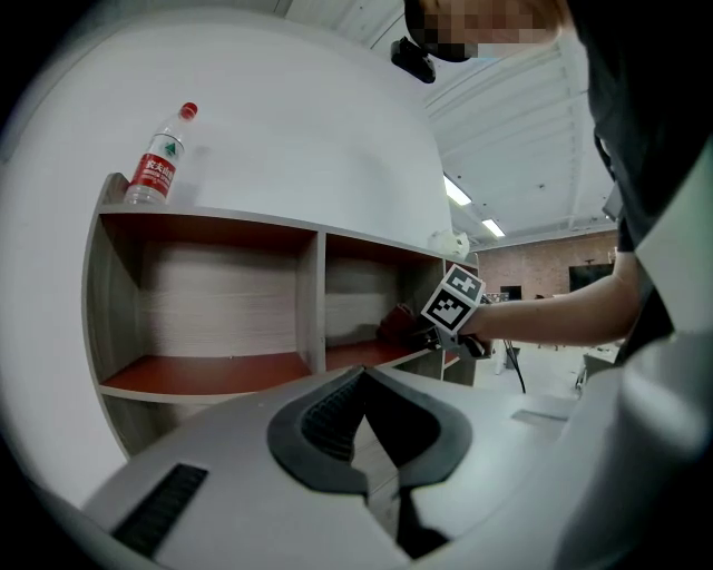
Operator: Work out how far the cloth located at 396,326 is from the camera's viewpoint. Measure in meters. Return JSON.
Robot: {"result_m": 0.360}
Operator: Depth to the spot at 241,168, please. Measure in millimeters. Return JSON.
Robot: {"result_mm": 266}
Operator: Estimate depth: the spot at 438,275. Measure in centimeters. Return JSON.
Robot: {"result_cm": 39.5}
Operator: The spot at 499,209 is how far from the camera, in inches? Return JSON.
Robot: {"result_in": 106.0}
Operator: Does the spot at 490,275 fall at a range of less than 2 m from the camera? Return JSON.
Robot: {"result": false}
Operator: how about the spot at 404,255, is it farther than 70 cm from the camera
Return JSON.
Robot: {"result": false}
